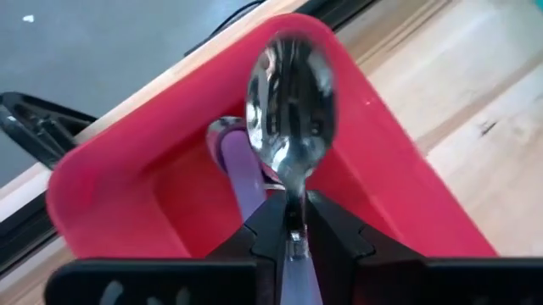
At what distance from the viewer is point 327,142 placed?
89mm

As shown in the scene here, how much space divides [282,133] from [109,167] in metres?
0.078

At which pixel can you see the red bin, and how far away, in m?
(399, 195), 0.147 m

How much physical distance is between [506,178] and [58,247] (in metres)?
0.272

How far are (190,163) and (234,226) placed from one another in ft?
0.148

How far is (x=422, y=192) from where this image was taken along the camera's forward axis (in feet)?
0.389

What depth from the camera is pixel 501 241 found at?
6.37 inches

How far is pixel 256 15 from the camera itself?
0.547ft

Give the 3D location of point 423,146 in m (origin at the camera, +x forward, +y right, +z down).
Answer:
(0.167, 0.092, -0.005)

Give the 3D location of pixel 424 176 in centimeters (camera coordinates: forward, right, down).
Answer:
(10.7, 5.9, 0.8)

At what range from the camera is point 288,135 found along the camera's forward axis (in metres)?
0.087

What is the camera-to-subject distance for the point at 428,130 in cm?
16.8

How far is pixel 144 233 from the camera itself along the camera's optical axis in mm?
135

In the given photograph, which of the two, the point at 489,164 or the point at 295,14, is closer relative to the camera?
the point at 295,14

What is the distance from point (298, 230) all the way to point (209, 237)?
0.269 ft

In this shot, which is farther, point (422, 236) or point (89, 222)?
point (422, 236)

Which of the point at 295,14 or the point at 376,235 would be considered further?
the point at 295,14

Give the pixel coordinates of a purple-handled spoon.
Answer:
[291, 93]

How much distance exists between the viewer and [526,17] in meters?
0.177
